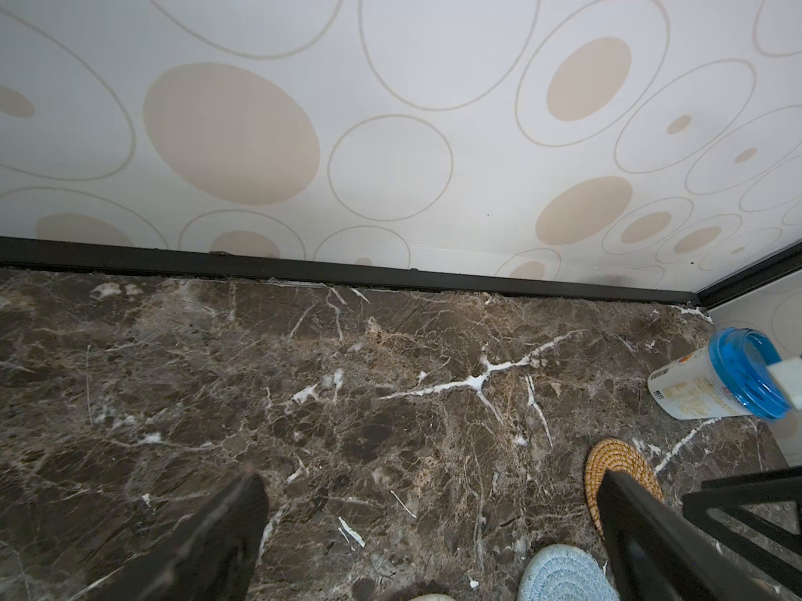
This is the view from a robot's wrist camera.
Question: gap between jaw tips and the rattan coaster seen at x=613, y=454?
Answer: That's about 0.348 m.

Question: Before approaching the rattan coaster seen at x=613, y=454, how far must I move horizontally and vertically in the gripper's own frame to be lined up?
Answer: It's 0.195 m right and 0.215 m down.

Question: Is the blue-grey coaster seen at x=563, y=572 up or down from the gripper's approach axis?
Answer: It's down.

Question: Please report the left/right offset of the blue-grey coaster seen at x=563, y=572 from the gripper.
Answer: Maybe 0.110 m right.

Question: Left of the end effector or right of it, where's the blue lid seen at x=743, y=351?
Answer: That's right.

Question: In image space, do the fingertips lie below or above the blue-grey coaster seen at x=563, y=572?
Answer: The fingertips appear above the blue-grey coaster seen at x=563, y=572 in the image.

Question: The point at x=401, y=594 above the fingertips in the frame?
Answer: No.

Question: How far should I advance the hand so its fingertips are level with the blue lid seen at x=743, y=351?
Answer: 0.226 m more.

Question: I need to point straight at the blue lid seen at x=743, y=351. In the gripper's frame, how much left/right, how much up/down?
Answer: The gripper should go 0.322 m right and 0.114 m down.

